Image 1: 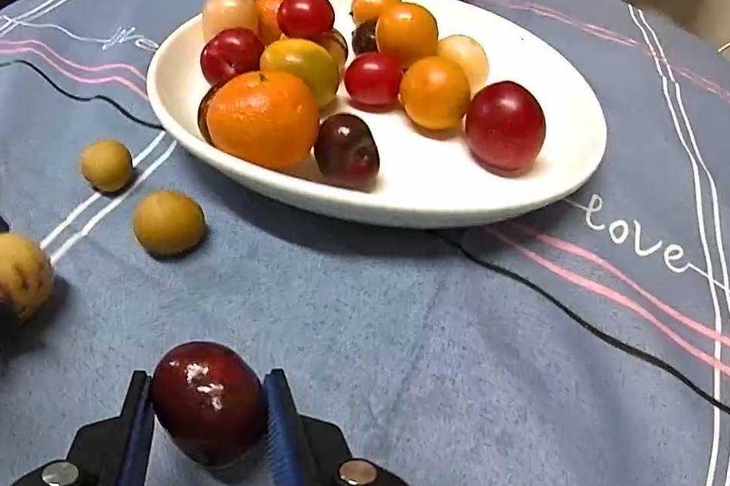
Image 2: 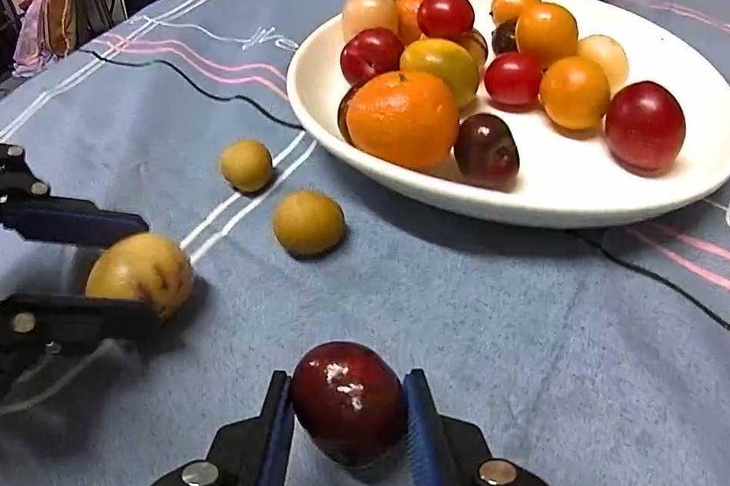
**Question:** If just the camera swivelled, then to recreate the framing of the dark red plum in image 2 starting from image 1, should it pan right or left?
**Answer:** Left

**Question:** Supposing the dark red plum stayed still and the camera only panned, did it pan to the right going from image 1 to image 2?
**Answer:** No

